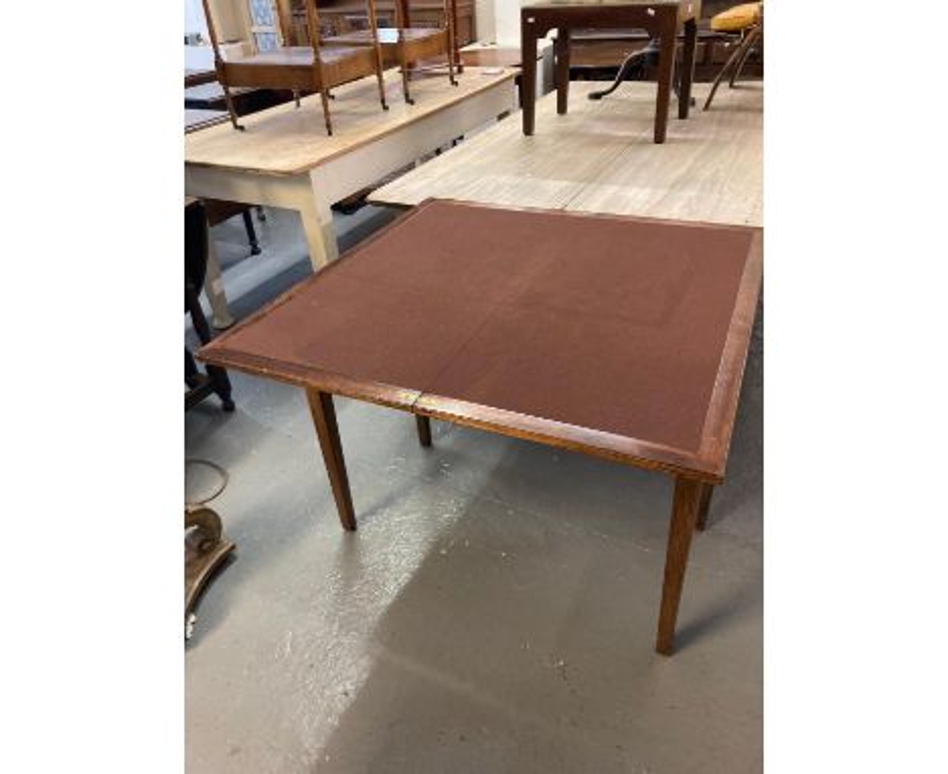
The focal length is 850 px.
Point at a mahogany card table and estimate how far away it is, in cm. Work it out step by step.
Location: (531, 343)
Edge pixels: (215, 339), (742, 363)
Size in the image = √((742 − 215)² + (363 − 339)²) = 528 px
Physical size ≈ 88.0 cm
Depth = focal length × physical size / size in the image = 850 × 88.0 / 528 = 141.7 cm
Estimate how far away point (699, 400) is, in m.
1.22
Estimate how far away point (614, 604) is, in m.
1.56
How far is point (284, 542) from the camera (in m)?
1.74
